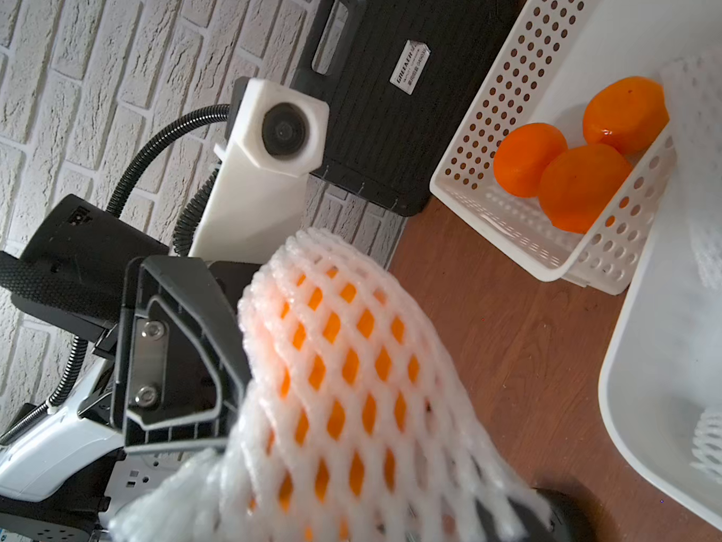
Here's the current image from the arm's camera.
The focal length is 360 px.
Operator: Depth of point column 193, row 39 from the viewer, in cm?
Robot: The depth is 56.4 centimetres.
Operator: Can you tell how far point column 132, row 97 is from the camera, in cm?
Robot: 55.4 centimetres.
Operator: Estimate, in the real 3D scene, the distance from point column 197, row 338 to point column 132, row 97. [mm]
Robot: Somewhere around 611 millimetres.
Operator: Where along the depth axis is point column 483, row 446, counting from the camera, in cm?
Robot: Point column 483, row 446 sits about 7.6 centimetres away.
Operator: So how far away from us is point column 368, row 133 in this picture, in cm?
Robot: Approximately 56.6 centimetres.
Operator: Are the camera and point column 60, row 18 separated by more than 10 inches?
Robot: yes
